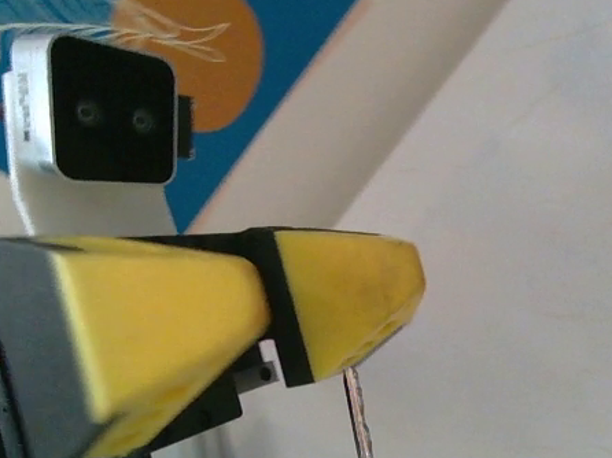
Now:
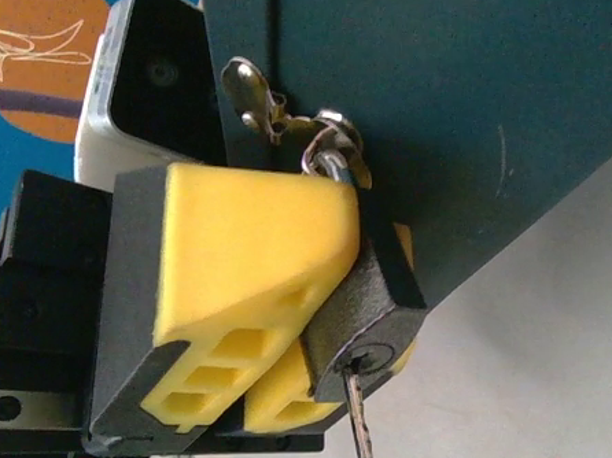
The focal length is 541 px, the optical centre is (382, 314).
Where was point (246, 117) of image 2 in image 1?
moved
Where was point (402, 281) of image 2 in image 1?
moved
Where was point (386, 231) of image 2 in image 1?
moved
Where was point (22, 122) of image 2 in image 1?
hidden
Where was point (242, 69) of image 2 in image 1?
moved
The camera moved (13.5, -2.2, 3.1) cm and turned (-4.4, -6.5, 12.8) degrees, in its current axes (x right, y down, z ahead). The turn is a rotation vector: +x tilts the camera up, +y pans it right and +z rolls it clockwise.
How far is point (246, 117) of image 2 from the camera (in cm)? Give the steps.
In image 1: it moved, so can't triangulate
Depth by eye: about 10.7 cm
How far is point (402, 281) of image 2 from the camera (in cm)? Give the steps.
In image 1: it moved, so can't triangulate
Depth by eye: about 8.9 cm
